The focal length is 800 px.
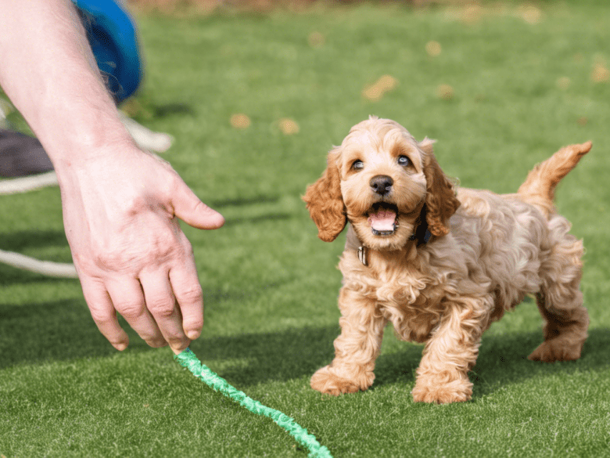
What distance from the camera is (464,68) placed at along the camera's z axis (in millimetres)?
12495

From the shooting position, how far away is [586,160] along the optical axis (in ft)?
29.9

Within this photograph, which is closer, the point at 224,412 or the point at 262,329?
the point at 224,412

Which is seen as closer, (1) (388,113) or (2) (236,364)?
(2) (236,364)

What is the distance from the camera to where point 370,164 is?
340 centimetres

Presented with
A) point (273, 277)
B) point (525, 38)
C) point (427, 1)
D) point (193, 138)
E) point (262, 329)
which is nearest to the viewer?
point (262, 329)

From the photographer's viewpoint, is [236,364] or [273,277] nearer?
[236,364]

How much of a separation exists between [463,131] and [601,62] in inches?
141

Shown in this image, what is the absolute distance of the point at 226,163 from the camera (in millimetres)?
9430

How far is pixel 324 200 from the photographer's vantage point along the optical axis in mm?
3597

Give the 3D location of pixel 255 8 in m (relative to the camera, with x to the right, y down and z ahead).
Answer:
(-1.03, -4.60, 16.73)

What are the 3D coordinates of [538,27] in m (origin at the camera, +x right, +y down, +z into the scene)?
(4.29, -3.71, 14.47)

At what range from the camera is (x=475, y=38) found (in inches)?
546

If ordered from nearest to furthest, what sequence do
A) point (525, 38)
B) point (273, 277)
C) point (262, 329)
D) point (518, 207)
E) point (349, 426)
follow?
point (349, 426) → point (518, 207) → point (262, 329) → point (273, 277) → point (525, 38)

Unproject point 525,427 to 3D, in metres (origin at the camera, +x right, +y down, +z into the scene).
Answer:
(0.89, 0.80, 3.17)

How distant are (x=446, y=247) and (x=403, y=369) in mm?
870

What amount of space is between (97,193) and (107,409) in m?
1.61

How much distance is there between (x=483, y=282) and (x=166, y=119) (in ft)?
25.5

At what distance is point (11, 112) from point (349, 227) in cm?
307

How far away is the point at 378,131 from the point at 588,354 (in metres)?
1.92

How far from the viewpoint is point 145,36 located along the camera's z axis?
1429cm

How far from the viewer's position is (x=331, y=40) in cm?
1408

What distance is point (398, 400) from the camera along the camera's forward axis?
355 cm
